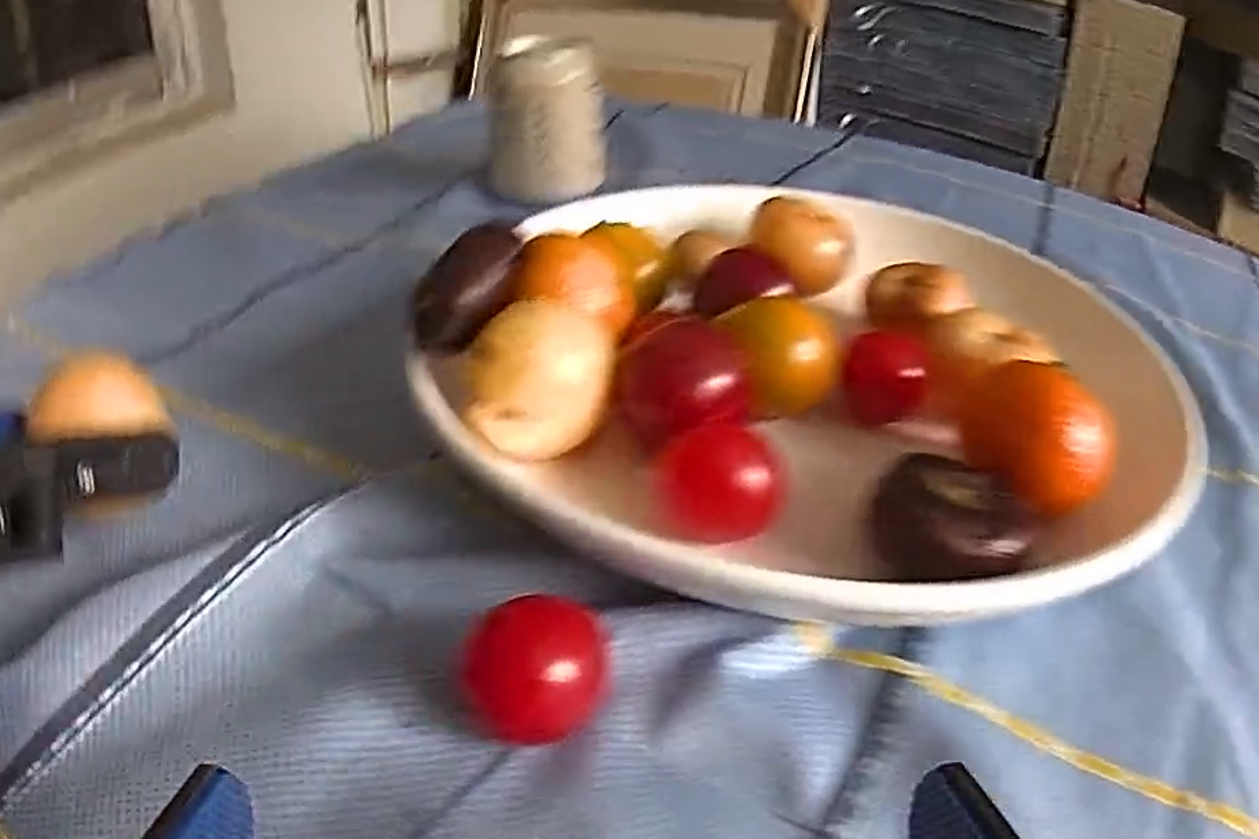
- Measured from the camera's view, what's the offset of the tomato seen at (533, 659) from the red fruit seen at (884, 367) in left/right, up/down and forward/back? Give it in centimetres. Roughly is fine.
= left by 10, down by 8 and back by 7
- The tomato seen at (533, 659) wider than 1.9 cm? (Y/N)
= Y
